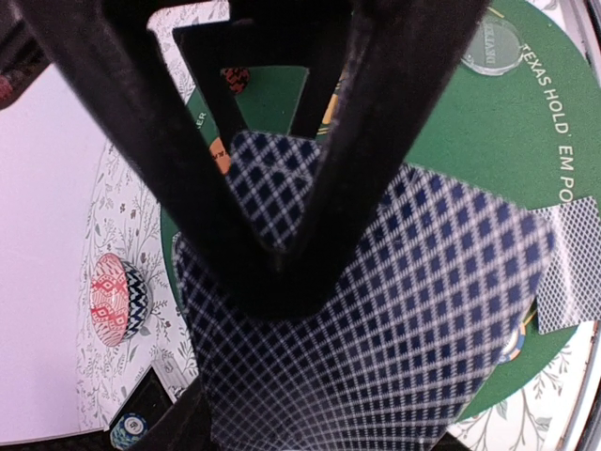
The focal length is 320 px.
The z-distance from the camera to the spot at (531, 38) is 0.191m.
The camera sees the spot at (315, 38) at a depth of 0.105m.
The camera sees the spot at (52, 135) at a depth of 0.441m.
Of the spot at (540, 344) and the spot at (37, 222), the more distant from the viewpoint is the spot at (37, 222).
